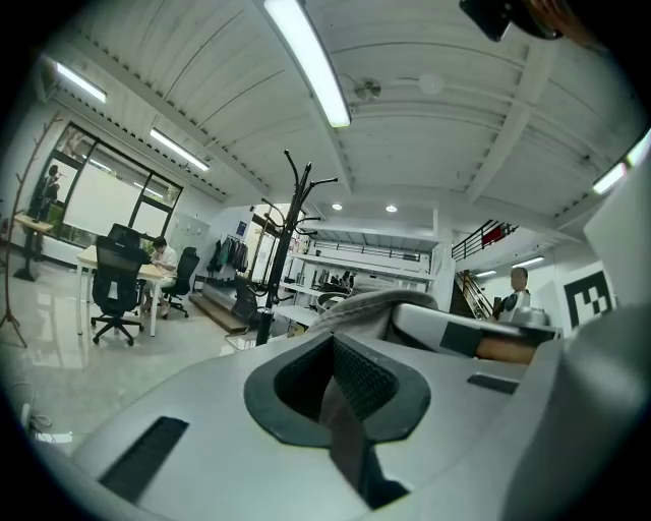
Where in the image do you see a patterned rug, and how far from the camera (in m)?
There isn't a patterned rug in this view.
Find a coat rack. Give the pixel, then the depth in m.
(280, 248), 0.64 metres
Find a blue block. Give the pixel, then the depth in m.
I don't see any blue block in this image.
